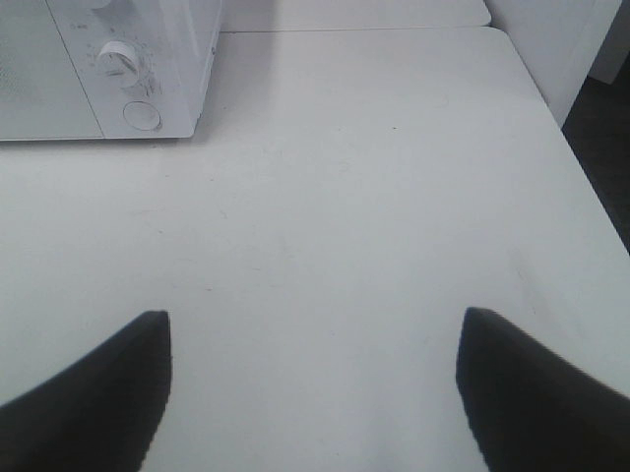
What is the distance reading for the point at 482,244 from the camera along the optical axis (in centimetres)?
44.5

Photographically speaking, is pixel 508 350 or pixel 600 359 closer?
pixel 508 350

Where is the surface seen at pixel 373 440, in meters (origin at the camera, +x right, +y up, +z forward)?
(0.040, -0.151, 0.334)

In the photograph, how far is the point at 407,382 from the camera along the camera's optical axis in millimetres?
361

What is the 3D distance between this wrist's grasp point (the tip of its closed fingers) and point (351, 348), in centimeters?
26.8

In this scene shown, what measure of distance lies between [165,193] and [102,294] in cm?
12.0

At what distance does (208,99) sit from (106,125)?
0.425 feet

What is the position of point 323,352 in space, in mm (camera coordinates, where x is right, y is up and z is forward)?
(6, -103, 376)

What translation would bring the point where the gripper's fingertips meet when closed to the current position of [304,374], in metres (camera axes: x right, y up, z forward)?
(-0.008, -0.085, 0.245)

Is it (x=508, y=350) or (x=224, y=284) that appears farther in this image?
(x=224, y=284)

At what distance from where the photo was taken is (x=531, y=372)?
0.288 feet

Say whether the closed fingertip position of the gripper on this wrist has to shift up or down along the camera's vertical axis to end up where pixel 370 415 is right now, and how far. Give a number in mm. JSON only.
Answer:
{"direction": "down", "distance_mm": 107}

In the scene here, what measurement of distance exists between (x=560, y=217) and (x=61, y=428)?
1.573ft

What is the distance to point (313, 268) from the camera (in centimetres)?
42.7

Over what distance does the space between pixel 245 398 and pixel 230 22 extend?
0.548 metres

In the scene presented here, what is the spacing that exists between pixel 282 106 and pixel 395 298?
0.284m

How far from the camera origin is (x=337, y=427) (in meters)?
0.340

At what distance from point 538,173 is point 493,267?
5.53 inches

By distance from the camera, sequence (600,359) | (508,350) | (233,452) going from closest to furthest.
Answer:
(508,350) → (233,452) → (600,359)

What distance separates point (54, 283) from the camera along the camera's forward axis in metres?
0.420

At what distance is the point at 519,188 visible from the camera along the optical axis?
493 mm

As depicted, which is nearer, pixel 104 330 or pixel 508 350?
pixel 508 350

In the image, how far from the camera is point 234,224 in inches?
18.14

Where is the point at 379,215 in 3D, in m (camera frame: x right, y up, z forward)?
(0.062, 0.001, 0.468)

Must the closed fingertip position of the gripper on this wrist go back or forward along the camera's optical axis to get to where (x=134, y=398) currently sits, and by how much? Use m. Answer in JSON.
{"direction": "back", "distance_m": 0.024}

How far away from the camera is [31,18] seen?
0.418 metres

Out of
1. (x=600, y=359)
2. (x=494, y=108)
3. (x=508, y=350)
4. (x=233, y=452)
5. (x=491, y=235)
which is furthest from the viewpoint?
(x=494, y=108)
